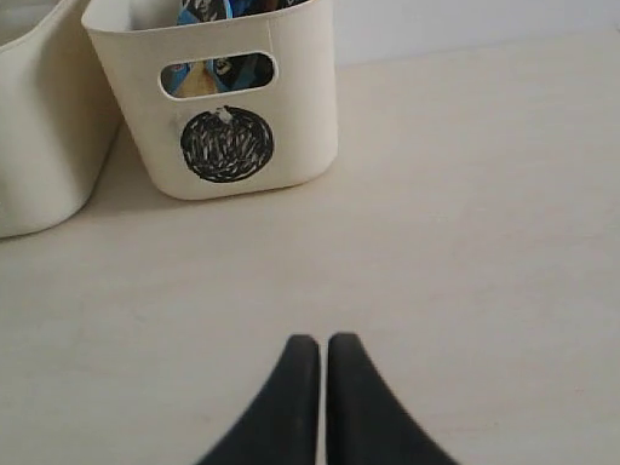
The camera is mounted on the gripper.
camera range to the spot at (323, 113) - 45.9 cm
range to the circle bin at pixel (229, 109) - 42.4 cm
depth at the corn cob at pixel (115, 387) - no corn cob in view
